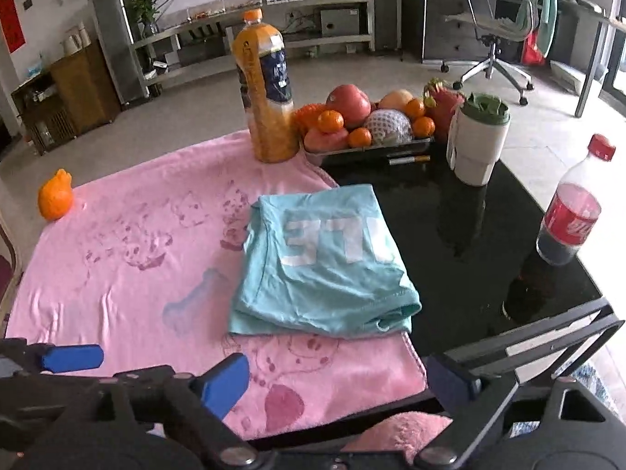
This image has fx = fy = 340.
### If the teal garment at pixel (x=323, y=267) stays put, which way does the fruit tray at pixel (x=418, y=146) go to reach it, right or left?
left

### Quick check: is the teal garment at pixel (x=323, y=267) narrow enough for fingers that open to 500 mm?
yes

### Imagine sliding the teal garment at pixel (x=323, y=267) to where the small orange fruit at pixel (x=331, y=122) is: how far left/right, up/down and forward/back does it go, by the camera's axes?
6 mm right, 252 mm up, 104 mm forward

